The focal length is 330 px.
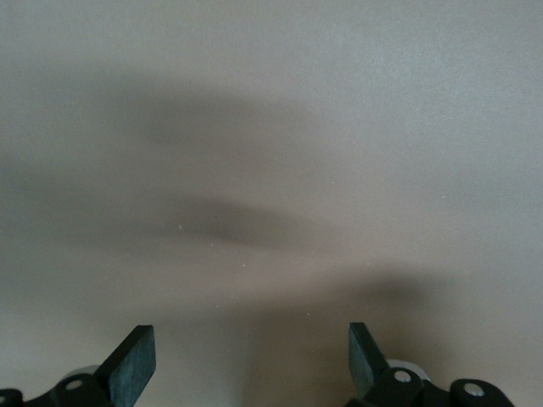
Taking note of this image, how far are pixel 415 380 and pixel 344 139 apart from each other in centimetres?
18.3

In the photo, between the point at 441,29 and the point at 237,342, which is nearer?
the point at 441,29

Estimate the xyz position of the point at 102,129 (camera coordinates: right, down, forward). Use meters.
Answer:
(-0.134, -0.061, 0.254)

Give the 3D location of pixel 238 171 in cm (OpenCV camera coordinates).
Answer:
(-2.8, -2.8, 26.2)

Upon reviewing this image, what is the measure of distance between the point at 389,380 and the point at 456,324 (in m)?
0.25

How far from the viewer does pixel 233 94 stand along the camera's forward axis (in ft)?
0.79

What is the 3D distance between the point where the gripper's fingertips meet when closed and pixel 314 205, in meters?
0.13

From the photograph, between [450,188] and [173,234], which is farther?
[173,234]

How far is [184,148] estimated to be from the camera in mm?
257

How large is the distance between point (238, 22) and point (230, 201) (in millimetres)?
132

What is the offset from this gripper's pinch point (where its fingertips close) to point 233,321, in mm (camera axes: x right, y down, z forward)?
(-28, 48, 151)

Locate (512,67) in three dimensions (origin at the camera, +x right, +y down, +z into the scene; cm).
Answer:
(16.7, -9.8, 22.9)

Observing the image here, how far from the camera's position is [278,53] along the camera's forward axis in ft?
0.76

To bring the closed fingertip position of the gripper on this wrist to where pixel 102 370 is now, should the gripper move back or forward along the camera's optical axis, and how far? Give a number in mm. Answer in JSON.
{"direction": "back", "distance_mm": 49}

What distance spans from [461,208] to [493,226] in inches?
1.35

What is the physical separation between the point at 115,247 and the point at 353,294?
21.8cm

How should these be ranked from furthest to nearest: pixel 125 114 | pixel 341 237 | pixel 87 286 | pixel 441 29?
pixel 87 286 > pixel 341 237 > pixel 125 114 > pixel 441 29

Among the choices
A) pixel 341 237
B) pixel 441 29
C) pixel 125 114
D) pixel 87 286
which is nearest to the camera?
pixel 441 29

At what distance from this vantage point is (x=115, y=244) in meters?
0.29

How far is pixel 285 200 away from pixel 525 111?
189mm

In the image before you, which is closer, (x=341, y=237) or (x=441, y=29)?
(x=441, y=29)

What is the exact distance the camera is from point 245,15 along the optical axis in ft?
0.73

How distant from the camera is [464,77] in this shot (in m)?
0.23

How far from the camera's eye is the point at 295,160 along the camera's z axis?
0.26 meters

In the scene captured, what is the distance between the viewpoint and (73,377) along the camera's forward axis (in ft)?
0.35

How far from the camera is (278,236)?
11.09 inches

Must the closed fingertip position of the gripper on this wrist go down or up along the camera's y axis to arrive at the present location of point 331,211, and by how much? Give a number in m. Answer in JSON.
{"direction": "up", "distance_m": 0.059}
